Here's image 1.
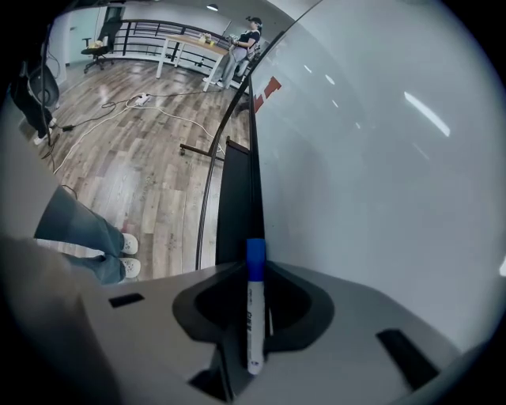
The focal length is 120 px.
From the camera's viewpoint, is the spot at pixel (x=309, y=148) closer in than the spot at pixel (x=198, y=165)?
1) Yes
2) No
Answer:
1) Yes
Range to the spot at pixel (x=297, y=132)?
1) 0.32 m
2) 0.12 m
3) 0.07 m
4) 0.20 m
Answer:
2) 0.12 m
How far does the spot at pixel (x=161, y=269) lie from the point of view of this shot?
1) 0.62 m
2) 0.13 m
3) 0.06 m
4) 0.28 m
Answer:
1) 0.62 m
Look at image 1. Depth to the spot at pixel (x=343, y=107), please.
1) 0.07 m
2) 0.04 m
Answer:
1) 0.07 m
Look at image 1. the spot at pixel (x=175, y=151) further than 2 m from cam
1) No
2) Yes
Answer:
1) No
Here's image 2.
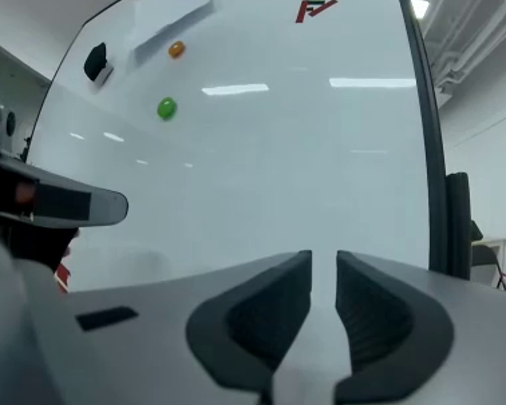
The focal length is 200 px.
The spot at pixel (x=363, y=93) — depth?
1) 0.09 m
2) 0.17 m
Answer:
2) 0.17 m
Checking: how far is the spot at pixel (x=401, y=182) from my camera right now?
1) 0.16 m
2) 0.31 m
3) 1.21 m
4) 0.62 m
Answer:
1) 0.16 m
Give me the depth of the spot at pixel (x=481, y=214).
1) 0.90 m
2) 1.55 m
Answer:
2) 1.55 m
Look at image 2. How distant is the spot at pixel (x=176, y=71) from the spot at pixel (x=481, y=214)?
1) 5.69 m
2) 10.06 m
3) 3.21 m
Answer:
3) 3.21 m
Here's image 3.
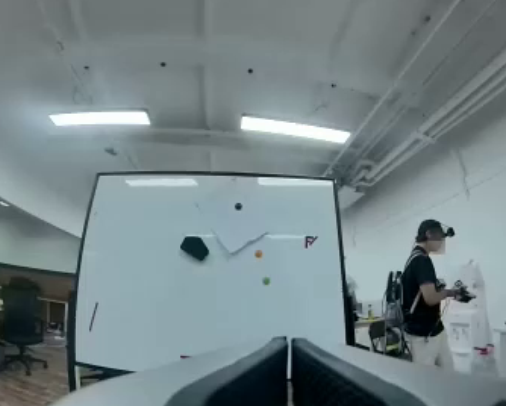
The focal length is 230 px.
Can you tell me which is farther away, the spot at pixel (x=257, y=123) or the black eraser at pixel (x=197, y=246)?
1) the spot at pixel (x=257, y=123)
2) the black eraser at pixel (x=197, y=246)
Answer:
1) the spot at pixel (x=257, y=123)
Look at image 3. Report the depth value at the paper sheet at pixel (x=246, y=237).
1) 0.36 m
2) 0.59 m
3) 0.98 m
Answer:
3) 0.98 m
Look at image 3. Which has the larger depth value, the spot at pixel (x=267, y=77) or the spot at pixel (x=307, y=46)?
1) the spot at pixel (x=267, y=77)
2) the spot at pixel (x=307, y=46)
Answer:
1) the spot at pixel (x=267, y=77)
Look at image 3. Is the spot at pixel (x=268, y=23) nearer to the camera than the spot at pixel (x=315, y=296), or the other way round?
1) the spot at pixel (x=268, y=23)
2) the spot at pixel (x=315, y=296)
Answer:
2) the spot at pixel (x=315, y=296)
